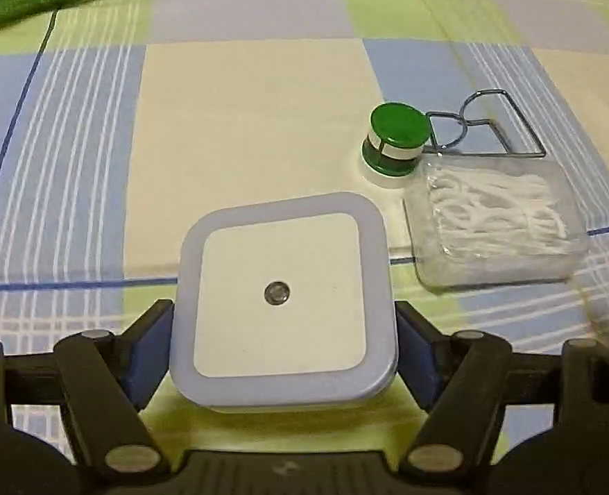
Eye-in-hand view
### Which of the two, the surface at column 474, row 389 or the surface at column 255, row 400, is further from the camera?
The surface at column 255, row 400

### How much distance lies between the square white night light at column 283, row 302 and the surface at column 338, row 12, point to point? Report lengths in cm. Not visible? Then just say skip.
28 centimetres

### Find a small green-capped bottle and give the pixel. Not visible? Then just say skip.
column 395, row 146

